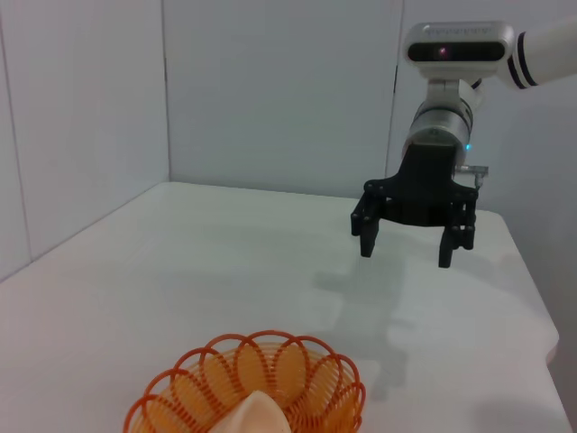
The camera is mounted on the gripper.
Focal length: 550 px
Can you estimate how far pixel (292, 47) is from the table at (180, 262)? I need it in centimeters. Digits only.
40.2
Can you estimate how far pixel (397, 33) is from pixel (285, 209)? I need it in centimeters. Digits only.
31.6
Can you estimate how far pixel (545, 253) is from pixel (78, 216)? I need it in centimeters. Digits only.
71.9
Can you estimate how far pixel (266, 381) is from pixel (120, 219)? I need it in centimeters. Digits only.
47.0
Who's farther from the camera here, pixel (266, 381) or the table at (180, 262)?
table at (180, 262)
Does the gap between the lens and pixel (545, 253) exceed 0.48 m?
yes
